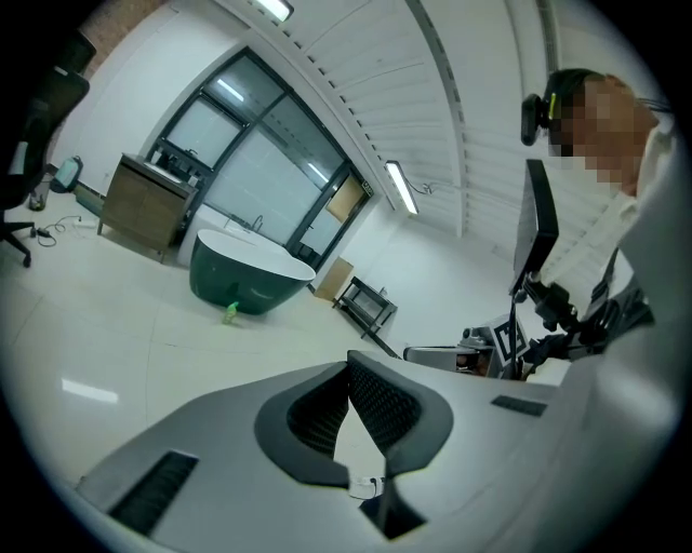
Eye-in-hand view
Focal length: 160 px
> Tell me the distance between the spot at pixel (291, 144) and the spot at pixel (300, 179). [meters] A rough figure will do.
Looks like 0.6 m.
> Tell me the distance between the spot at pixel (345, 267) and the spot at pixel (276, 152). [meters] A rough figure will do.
Looks like 2.5 m.
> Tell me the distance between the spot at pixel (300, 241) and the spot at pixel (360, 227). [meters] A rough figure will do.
Looks like 1.2 m.
